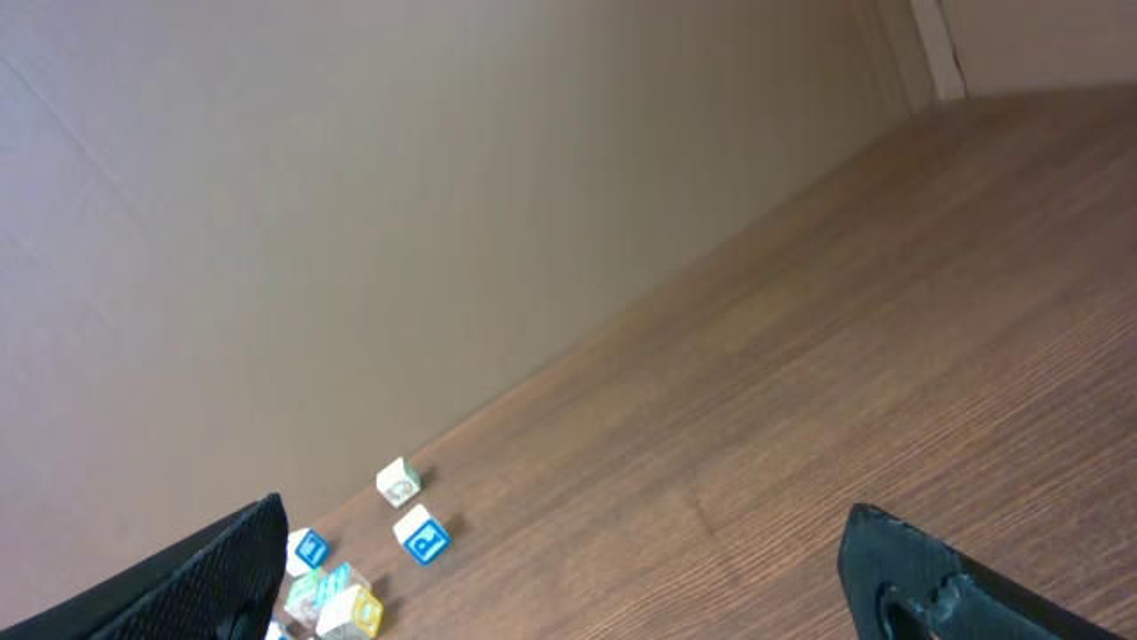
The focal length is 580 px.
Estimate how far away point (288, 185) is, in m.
0.549
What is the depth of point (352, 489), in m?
0.650
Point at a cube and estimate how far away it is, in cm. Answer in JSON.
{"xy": [420, 534], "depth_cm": 45.1}
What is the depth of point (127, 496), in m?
0.604
